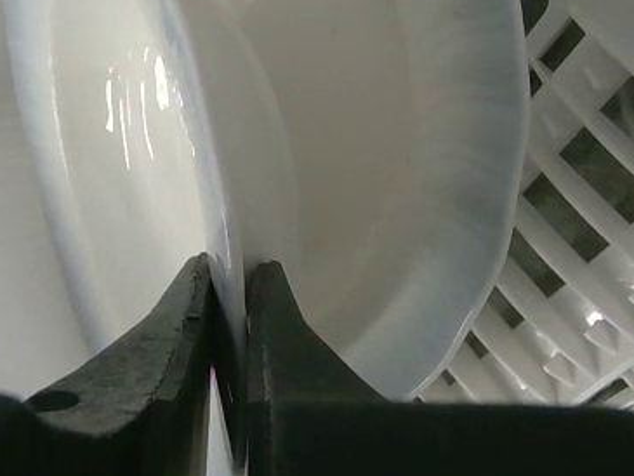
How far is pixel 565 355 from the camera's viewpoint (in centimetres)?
18.5

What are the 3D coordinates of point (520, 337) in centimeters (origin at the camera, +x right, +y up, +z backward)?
(5.6, -2.7, -19.5)

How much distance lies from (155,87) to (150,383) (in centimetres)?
14.3

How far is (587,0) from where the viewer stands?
167 millimetres

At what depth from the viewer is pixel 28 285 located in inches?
10.37

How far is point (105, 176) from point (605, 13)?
6.26 inches

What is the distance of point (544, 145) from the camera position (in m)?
0.179

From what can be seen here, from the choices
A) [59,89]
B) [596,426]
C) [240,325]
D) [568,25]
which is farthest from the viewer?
[59,89]

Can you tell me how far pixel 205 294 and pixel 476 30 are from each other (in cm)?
10.1

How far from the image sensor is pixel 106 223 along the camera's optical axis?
232 millimetres

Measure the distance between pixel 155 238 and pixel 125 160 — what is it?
0.028 meters

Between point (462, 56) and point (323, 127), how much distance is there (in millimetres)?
54

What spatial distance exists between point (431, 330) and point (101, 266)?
0.121 meters

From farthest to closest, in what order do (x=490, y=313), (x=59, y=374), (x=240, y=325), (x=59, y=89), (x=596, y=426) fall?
(x=59, y=374), (x=59, y=89), (x=490, y=313), (x=240, y=325), (x=596, y=426)

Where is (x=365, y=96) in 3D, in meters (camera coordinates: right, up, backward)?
(0.014, 0.043, -0.206)

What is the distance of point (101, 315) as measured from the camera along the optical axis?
0.236m

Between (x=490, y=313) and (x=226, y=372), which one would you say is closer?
(x=226, y=372)

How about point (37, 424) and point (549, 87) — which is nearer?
point (37, 424)

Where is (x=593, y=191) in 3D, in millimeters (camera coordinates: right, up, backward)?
(68, 12, -173)

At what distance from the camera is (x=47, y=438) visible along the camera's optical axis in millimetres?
39

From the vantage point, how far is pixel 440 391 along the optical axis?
0.214m

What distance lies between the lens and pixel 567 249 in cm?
18.1

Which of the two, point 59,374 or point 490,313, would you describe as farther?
point 59,374
